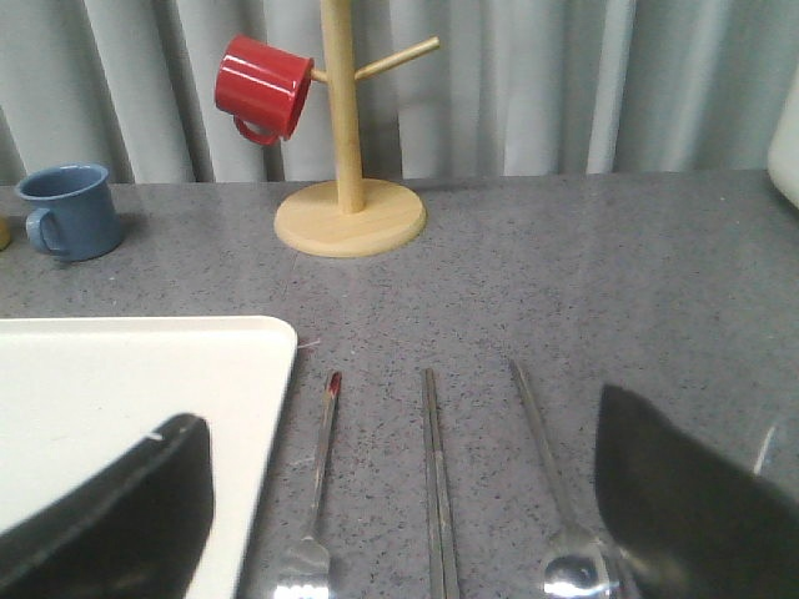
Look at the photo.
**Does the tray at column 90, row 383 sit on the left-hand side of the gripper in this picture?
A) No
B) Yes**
B)

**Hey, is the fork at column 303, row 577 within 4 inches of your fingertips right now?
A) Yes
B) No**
B)

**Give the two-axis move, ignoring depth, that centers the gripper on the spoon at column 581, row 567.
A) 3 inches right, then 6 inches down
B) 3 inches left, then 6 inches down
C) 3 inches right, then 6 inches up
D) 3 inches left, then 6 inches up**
A)

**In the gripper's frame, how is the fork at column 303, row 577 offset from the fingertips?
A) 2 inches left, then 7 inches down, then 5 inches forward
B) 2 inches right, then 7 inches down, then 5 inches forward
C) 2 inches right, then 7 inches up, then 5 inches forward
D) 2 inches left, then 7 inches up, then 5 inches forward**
A)

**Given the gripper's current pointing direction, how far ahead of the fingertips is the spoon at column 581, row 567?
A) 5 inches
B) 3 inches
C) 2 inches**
A)

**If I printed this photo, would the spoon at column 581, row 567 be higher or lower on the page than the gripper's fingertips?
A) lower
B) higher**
A)

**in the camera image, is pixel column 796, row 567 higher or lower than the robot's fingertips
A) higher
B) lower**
B)

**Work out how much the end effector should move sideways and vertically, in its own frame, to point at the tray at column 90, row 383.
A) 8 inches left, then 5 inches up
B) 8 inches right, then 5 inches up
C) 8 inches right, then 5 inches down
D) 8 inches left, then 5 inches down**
D)

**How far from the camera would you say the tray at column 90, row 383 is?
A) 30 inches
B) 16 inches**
B)

